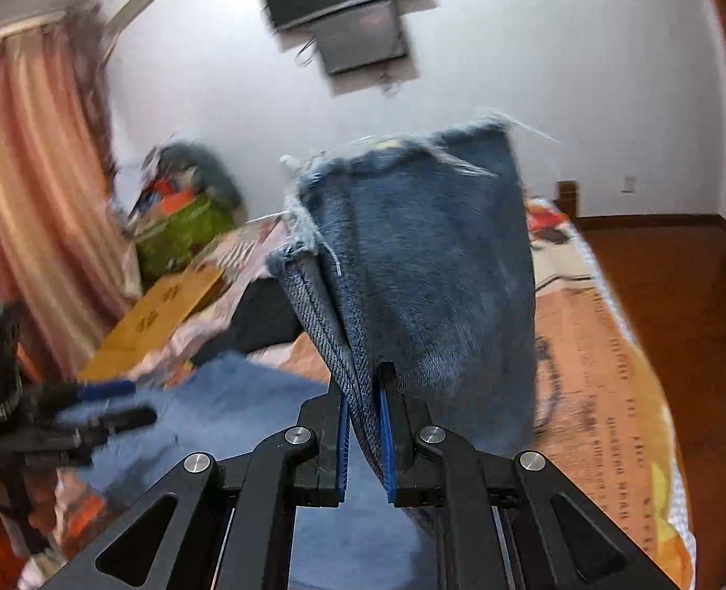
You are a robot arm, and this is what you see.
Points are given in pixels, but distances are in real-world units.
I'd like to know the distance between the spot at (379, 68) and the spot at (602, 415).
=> 149.7 cm
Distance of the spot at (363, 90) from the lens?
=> 128.0 cm
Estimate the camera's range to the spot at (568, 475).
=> 19.8 cm
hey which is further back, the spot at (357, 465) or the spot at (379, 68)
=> The spot at (379, 68)
